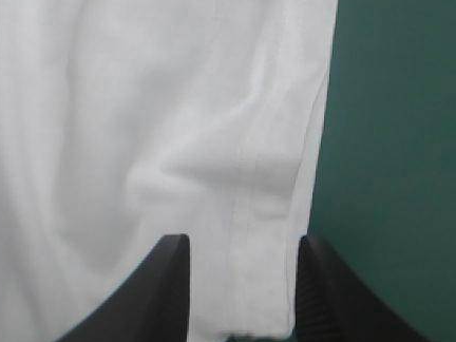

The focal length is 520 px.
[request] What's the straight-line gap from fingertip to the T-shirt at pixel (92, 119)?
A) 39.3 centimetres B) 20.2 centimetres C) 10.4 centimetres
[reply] C
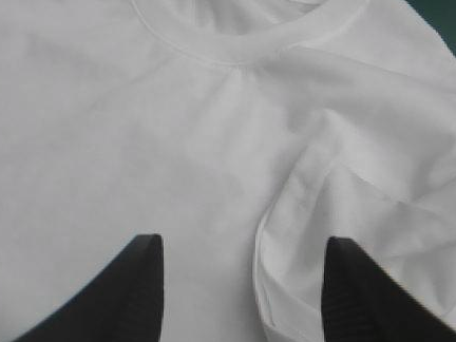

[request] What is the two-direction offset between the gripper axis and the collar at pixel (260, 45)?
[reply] 1.3 centimetres to the right; 0.7 centimetres up
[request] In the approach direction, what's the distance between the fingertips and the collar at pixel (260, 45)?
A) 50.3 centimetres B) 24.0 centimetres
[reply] B
